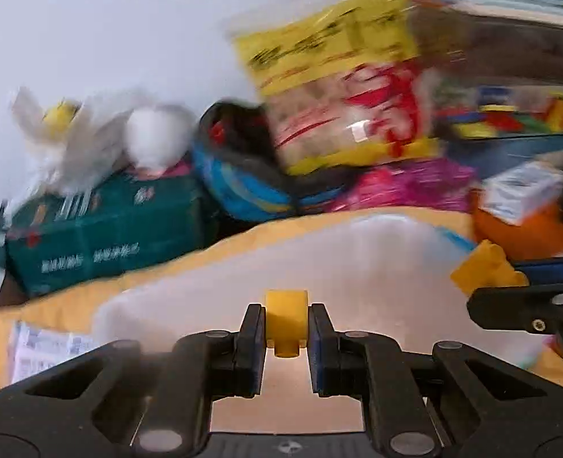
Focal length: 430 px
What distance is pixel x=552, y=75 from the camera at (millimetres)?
about 476 millimetres
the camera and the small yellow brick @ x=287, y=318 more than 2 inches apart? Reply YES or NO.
YES
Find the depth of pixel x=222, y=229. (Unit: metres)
about 0.551 metres
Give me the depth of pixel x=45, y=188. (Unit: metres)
about 0.495 metres
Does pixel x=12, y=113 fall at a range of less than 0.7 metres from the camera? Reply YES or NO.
YES
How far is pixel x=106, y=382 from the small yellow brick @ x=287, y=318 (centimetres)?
about 7.0 centimetres
